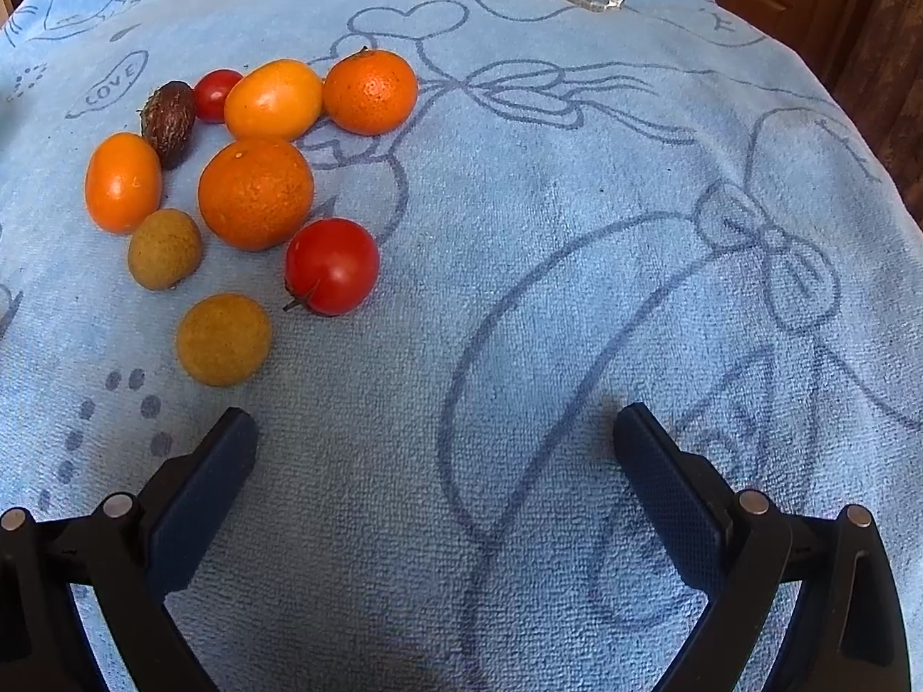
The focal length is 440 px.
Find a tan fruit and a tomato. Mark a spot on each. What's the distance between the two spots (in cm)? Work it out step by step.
Tan fruit: pixel (224, 341), depth ≈ 10.5 cm
Tomato: pixel (333, 266), depth ≈ 11.5 cm
Offset in the image plane ≈ 3.4 cm
Depth offset = 11.5 − 10.5 = 1.0 cm
Total distance = √(offset in the image plane² + depth offset²) = √(3.4² + 1.0²) = 3.5 cm
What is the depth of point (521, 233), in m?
0.14
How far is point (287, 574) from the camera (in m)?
0.09
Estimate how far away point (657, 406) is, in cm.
10.8
